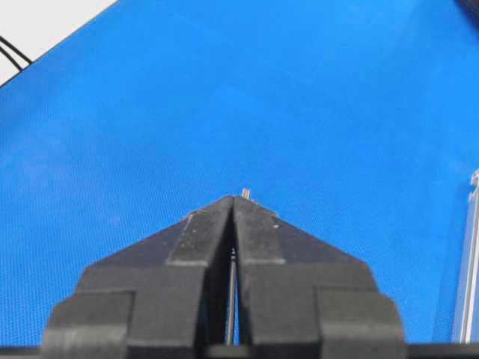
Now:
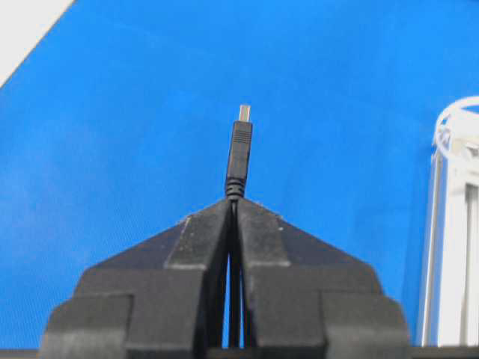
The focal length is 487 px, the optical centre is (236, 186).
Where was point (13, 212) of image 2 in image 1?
[51, 164]
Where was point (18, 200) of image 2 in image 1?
[58, 154]
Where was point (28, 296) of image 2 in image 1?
[54, 248]
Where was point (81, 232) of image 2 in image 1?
[117, 197]
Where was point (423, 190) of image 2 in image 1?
[461, 223]
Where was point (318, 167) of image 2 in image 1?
[359, 182]
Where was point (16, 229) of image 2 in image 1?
[52, 182]
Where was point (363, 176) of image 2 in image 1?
[402, 198]
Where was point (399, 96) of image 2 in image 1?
[440, 134]
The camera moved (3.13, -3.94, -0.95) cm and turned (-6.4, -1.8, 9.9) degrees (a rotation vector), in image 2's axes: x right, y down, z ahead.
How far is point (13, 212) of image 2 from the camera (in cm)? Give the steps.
Match in image 1: (51, 164)
Lens distortion: small
With the camera's turn undone = (51, 164) rotated by (6.4, 1.8, -9.9) degrees = (61, 141)
Disparity in y = 141 − 212 = -71 px
Pixels from centre = 141 − 186 = -45 px
Depth = (focal length × move down − pixels from centre × move ahead) / disparity = (487 × (-3.94) − (-45) × (-0.95)) / (-71) = (-1918.78 − 42.75) / (-71) = -1961.53 / (-71) = 27.6 cm
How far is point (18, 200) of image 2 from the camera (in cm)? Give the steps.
Match in image 1: (58, 154)
Lens distortion: small
With the camera's turn undone = (58, 154) rotated by (6.4, 1.8, -9.9) degrees = (66, 130)
Disparity in y = 130 − 200 = -70 px
Pixels from centre = 130 − 186 = -56 px
Depth = (focal length × move down − pixels from centre × move ahead) / disparity = (487 × (-3.94) − (-56) × (-0.95)) / (-70) = (-1918.78 − 53.2) / (-70) = -1971.98 / (-70) = 28.2 cm
